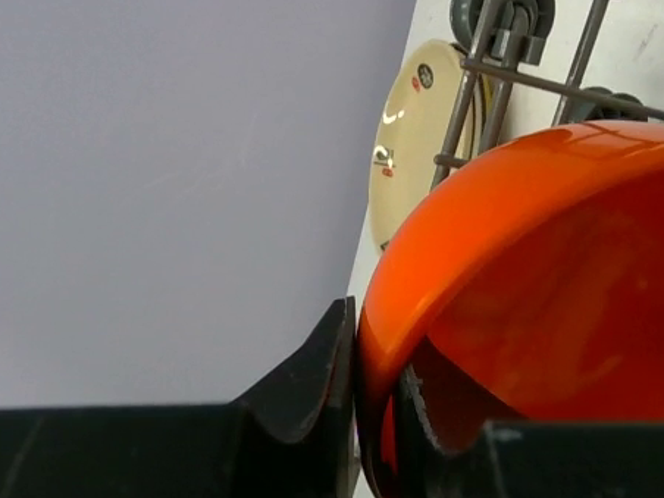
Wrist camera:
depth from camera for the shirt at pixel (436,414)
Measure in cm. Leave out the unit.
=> Not in this picture
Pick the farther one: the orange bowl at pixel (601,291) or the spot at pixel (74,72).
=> spot at pixel (74,72)
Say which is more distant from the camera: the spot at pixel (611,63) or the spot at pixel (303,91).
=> spot at pixel (303,91)
